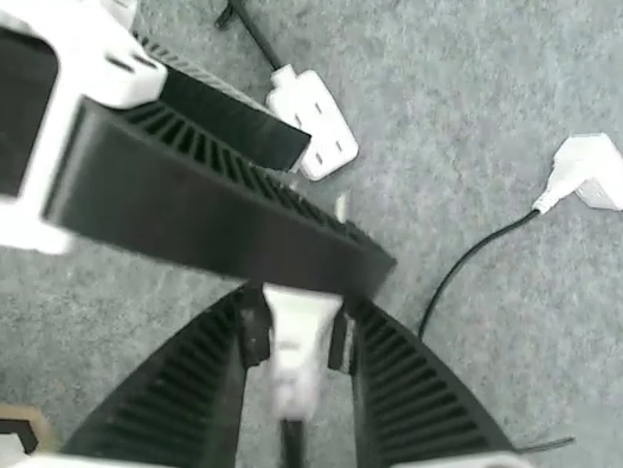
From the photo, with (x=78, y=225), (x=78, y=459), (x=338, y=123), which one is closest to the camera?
(x=78, y=459)

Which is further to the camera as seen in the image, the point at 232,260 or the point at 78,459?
the point at 232,260

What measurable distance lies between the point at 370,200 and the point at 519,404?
0.573 ft

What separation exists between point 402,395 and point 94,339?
21.5cm

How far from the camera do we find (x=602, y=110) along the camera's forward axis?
1.140 feet

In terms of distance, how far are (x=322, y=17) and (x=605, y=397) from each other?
0.32 metres

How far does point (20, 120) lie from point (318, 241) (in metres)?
0.06

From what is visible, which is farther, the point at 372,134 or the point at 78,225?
the point at 372,134

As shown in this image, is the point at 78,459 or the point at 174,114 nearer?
the point at 78,459

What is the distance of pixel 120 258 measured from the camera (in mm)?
268

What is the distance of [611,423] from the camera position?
1.242 ft

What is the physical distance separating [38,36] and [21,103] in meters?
0.01

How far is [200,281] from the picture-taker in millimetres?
281

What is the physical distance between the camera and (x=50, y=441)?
0.876 feet

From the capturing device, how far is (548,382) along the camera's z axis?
0.36 meters

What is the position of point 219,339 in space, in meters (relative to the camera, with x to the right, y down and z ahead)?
(-0.018, 0.021, 0.109)

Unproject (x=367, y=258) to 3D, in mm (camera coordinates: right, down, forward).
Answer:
(14, 6, 128)

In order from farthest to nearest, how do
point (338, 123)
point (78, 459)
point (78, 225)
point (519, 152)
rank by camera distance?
point (519, 152) → point (338, 123) → point (78, 225) → point (78, 459)

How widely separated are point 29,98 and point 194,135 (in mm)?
31

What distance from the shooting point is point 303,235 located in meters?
0.12

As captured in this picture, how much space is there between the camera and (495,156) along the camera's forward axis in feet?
1.07

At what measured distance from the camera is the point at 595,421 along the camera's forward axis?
1.227 ft

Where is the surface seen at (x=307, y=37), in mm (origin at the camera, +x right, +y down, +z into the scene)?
(-2, -105, 282)
